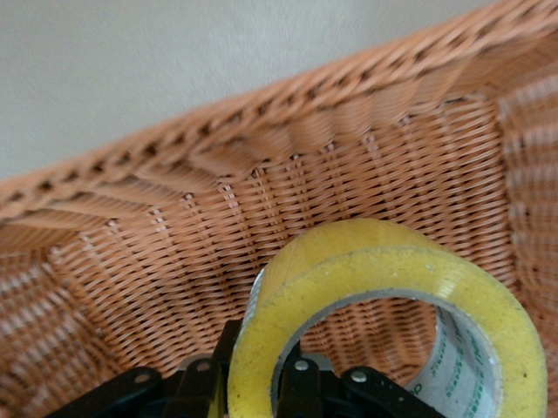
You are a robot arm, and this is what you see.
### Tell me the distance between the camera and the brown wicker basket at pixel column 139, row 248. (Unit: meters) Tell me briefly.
0.203 m or so.

